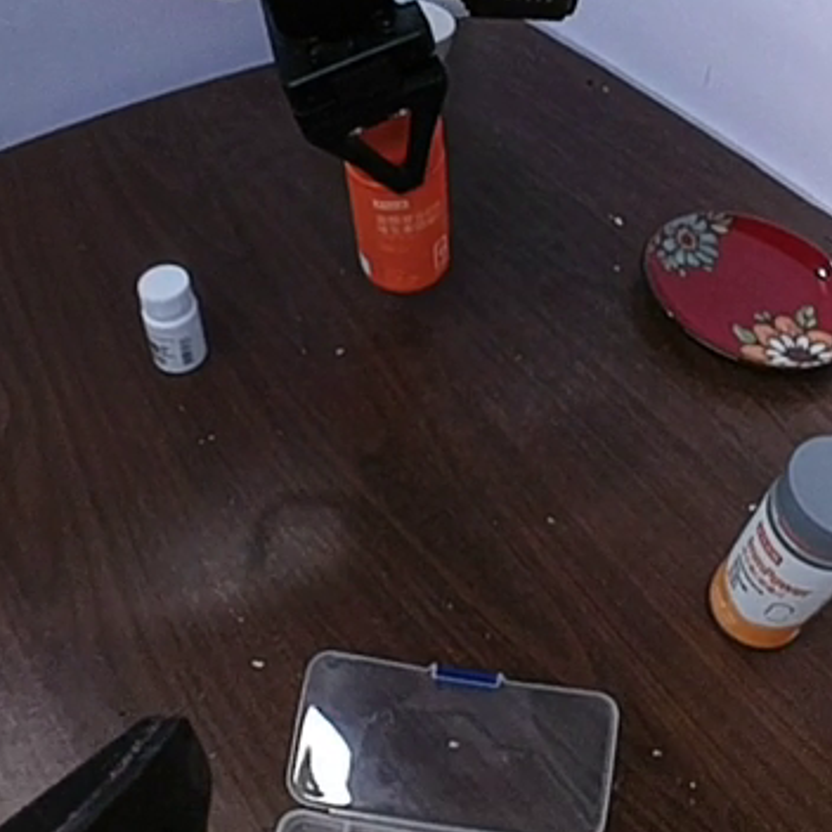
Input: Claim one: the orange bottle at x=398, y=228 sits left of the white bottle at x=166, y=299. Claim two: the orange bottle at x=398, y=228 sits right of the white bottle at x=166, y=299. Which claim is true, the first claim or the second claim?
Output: the second claim
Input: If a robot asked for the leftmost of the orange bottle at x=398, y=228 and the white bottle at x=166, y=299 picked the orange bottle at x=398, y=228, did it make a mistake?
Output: yes
